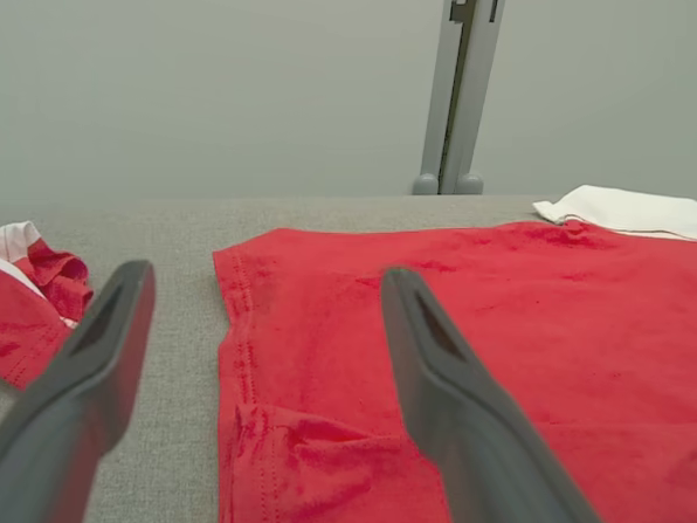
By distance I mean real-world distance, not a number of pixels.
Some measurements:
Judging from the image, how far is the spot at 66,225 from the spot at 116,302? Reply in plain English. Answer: Going straight from the spot at 66,225 to the spot at 116,302 covers 395 mm.
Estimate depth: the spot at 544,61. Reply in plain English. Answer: By my estimate, the spot at 544,61 is 874 mm from the camera.
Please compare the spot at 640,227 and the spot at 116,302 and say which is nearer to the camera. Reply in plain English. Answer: Of the spot at 640,227 and the spot at 116,302, the camera is closer to the spot at 116,302.
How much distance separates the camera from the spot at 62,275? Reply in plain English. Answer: Measured from the camera, the spot at 62,275 is 328 mm away.
